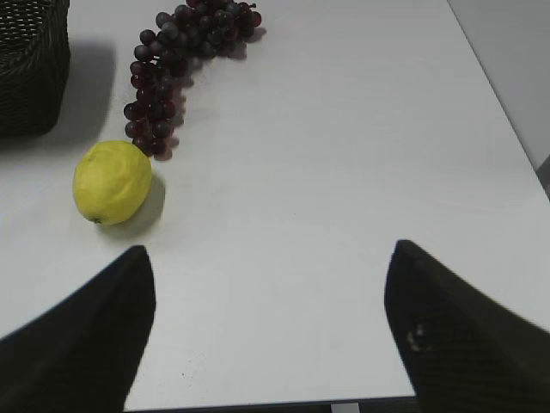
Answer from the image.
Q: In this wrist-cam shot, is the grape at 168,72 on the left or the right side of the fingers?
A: left
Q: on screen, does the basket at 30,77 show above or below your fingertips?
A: above
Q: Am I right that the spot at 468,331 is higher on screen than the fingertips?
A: nope
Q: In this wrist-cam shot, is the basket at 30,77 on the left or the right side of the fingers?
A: left
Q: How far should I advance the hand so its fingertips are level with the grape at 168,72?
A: 0.391 metres
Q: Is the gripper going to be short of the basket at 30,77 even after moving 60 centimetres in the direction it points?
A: nope
